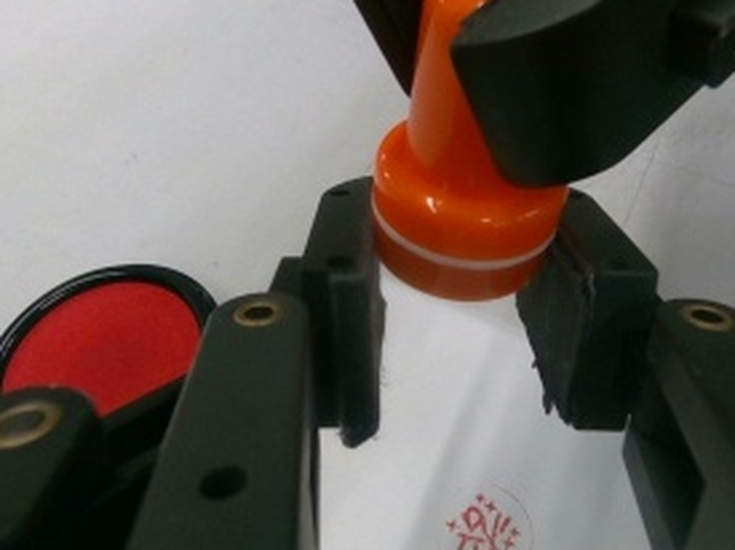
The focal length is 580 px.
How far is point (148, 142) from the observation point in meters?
0.237

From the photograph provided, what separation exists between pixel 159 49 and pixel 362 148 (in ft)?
0.390

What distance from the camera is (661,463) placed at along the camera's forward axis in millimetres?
75

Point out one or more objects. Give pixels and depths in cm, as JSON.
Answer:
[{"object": "orange stamp", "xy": [455, 217], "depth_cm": 7.3}]

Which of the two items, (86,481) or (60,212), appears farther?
(60,212)

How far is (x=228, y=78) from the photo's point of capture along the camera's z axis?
10.09 inches

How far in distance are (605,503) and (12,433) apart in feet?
0.442

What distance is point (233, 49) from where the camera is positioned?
268mm

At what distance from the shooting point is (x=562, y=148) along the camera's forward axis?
0.059m

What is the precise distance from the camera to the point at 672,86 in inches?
2.33

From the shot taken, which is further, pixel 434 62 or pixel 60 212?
pixel 60 212

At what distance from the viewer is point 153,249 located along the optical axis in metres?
0.205

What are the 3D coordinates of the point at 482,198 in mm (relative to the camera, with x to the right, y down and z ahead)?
(15, -10, 73)

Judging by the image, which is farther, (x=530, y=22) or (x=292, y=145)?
(x=292, y=145)

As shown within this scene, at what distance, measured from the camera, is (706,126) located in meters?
0.213

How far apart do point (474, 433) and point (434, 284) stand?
9.0 centimetres

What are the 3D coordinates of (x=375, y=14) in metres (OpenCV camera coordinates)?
(0.001, -0.031, 0.069)

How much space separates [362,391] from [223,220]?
0.145m
